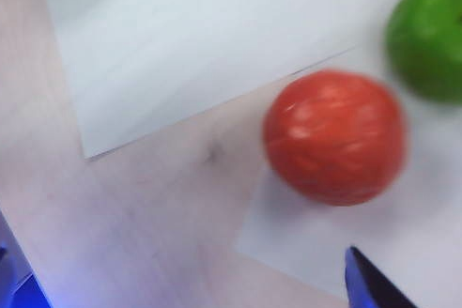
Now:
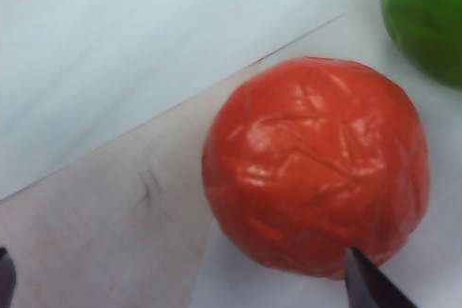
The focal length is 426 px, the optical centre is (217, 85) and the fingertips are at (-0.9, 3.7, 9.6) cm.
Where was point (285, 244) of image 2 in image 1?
[318, 172]
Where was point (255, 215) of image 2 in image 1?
[300, 155]
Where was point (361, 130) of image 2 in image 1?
[366, 111]
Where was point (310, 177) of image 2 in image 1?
[334, 134]
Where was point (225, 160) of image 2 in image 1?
[281, 124]
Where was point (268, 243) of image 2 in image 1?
[306, 173]
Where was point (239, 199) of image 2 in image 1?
[290, 146]
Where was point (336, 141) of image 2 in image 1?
[351, 116]
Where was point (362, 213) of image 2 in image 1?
[365, 158]
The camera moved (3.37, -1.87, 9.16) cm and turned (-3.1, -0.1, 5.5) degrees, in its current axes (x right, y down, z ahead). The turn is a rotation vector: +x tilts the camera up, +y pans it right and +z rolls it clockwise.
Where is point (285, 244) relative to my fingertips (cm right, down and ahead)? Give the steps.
Same point in image 1: (318, 172)
Lens distortion: small
Without the rotation = (318, 172) rotated by (3.1, 0.1, -5.5) degrees = (325, 138)
Parallax in y = 138 - 244 = -106 px
Pixels from centre = 138 - 85 = 53 px
Depth = (focal length * move down - pixels from centre * move ahead) / parallax = (426 * (-1.87) - 53 * 9.16) / (-106) = (-796.62 - 485.48) / (-106) = -1282.1 / (-106) = 12.1 cm
Right of the camera = (x - centre x) * depth / focal length = (285 - 217) * 12.1 / 426 = 1.9 cm
Down from the camera = (y - centre y) * depth / focal length = (244 - 85) * 12.1 / 426 = 4.5 cm
From the fingertips = (right, down, depth) - fingertips = (1.9, 4.5, 12.1) - (-0.9, 3.7, 9.6) = (2.8, 0.8, 2.5) cm
Between the fingers? no
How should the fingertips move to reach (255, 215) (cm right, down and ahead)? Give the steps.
Same point in image 1: (300, 155)
Lens distortion: small
Without the rotation = (300, 155) rotated by (3.1, 0.1, -5.5) degrees = (305, 123)
Parallax in y = 123 - 215 = -92 px
Pixels from centre = 123 - 85 = 38 px
Depth = (focal length * move down - pixels from centre * move ahead) / parallax = (426 * (-1.87) - 38 * 9.16) / (-92) = (-796.62 - 348.08) / (-92) = -1144.7 / (-92) = 12.4 cm
Right of the camera = (x - centre x) * depth / focal length = (255 - 217) * 12.4 / 426 = 1.1 cm
Down from the camera = (y - centre y) * depth / focal length = (215 - 85) * 12.4 / 426 = 3.8 cm
From the fingertips = (right, down, depth) - fingertips = (1.1, 3.8, 12.4) - (-0.9, 3.7, 9.6) = (2.0, 0.1, 2.8) cm
Between the fingers? no
